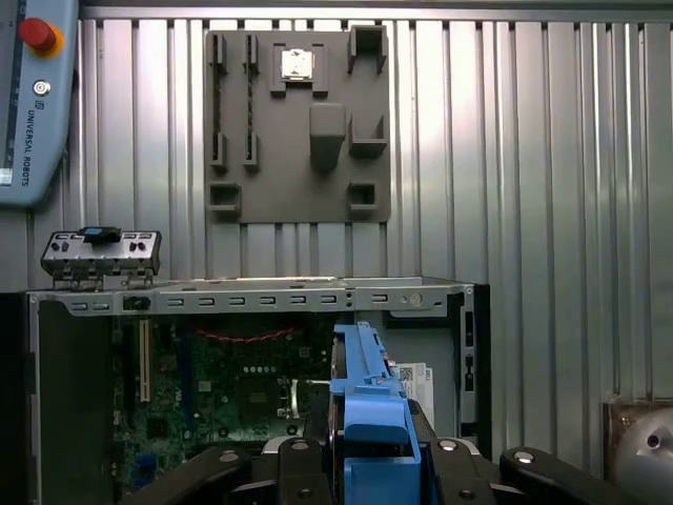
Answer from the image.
Measured from the camera, the red stop button is 0.41 metres away.
From the lens, the robot teach pendant is about 0.43 metres away.
Side to side, the width of the grey fixture plate is about 0.20 metres.
The camera is separated from the grey fixture plate by 0.47 metres.
